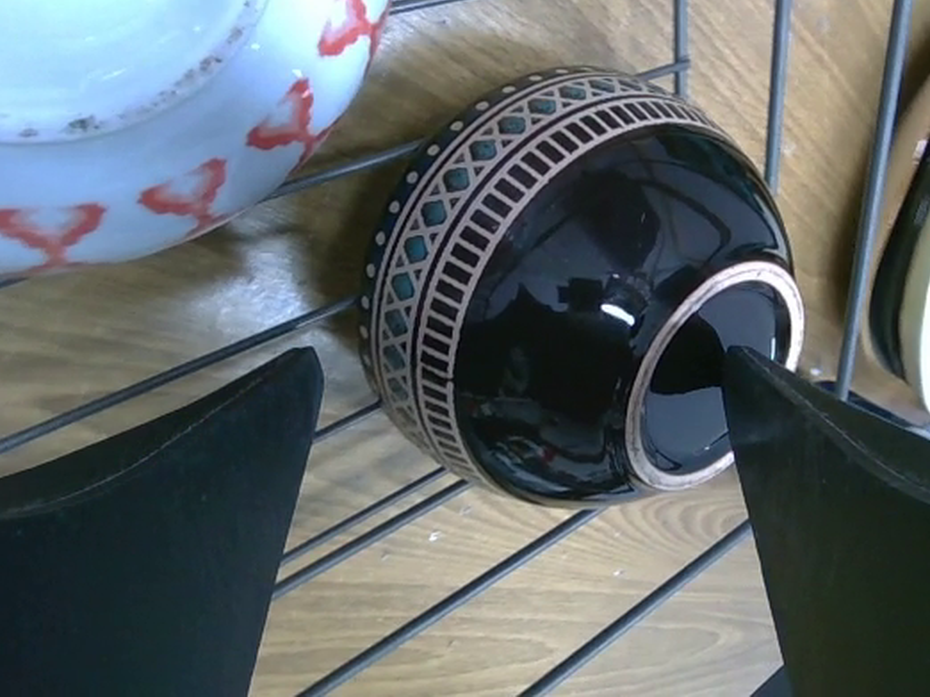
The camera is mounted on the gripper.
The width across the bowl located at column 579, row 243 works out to 8.1 centimetres.
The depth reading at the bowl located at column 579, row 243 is 13.1 centimetres.
